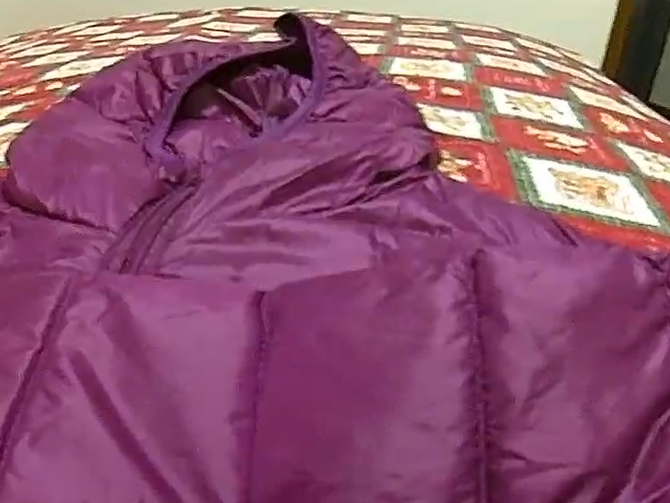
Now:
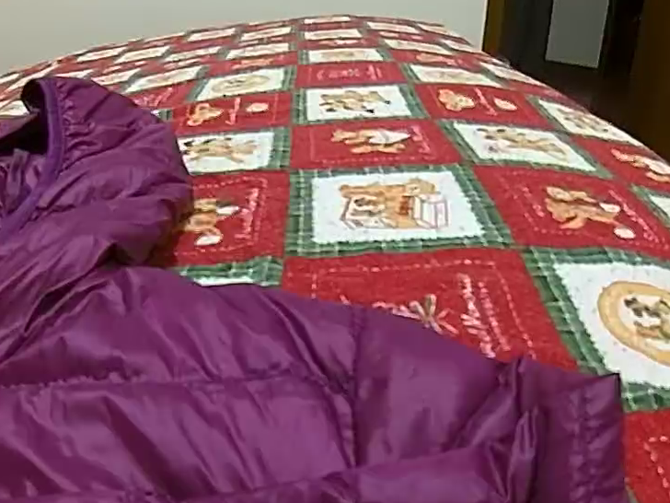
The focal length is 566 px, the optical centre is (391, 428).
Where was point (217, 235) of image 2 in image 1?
[463, 177]
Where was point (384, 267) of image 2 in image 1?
[597, 229]
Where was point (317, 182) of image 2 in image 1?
[528, 160]
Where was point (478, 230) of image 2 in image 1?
[656, 222]
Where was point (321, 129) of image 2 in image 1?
[513, 121]
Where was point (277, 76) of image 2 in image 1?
[458, 69]
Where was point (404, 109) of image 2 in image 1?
[575, 122]
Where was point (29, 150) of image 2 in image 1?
[289, 69]
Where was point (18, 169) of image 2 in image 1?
[279, 82]
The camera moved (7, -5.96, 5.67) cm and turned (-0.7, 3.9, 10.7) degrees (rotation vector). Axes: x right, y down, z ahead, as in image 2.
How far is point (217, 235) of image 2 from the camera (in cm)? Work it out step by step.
Same point in image 1: (463, 177)
Lens distortion: too large to triangulate
Depth: about 23.0 cm
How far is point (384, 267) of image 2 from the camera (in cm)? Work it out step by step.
Same point in image 1: (597, 229)
Lens distortion: too large to triangulate
Depth: about 21.2 cm
